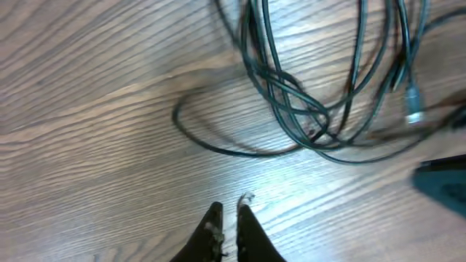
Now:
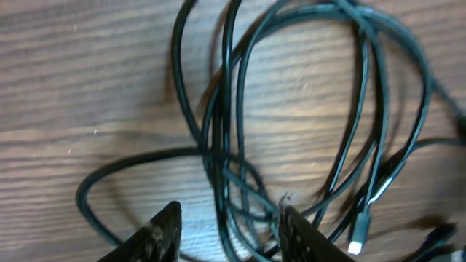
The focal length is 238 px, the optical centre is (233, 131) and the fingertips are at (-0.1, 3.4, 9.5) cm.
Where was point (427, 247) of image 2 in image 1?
[453, 117]
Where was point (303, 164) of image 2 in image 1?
[325, 67]
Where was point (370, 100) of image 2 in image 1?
out of view
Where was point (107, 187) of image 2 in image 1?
[189, 112]
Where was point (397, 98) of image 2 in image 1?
out of view
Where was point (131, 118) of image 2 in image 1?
[190, 61]
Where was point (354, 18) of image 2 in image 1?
out of view
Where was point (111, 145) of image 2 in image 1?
[182, 83]
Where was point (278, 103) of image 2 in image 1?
[294, 23]
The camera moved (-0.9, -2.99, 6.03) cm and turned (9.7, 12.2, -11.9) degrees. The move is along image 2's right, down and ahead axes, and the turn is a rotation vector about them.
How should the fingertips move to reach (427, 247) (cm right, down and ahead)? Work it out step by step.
Same point in image 1: (453, 117)
Lens distortion: small
With the camera's turn undone = (453, 117) rotated by (-9.7, -12.2, 11.9) degrees = (371, 191)
Parallax in x = 371 - 427 = -56 px
Pixels from centre = 371 - 233 = 138 px
Depth = (focal length * move right - pixels from centre * move ahead) / parallax = (238 * (-0.9) - 138 * 6.03) / (-56) = (-214.2 - 832.14) / (-56) = -1046.34 / (-56) = 18.7 cm
Right of the camera: about 15.4 cm
Down from the camera: about 9.3 cm
Offset = (right, down, depth) - fingertips = (15.4, 9.3, 18.7) - (-0.1, 3.4, 9.5) = (15.5, 5.9, 9.2) cm
If I closed now, would that point be between the fingertips? no
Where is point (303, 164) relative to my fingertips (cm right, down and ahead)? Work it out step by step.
Same point in image 1: (325, 67)
Lens distortion: small
With the camera's turn undone = (325, 67) rotated by (-9.7, -12.2, 11.9) degrees = (275, 125)
Parallax in y = 125 - 164 = -39 px
Pixels from centre = 125 - 131 = -6 px
Depth = (focal length * move down - pixels from centre * move ahead) / parallax = (238 * (-2.99) - (-6) * 6.03) / (-39) = (-711.62 - (-36.18)) / (-39) = -675.44 / (-39) = 17.3 cm
Right of the camera = (x - centre x) * depth / focal length = (303 - 233) * 17.3 / 238 = 5.1 cm
Down from the camera = (y - centre y) * depth / focal length = (164 - 131) * 17.3 / 238 = 2.4 cm
Offset = (right, down, depth) - fingertips = (5.1, 2.4, 17.3) - (-0.1, 3.4, 9.5) = (5.2, -1.0, 7.8) cm
If I closed now, would that point be between the fingertips? no
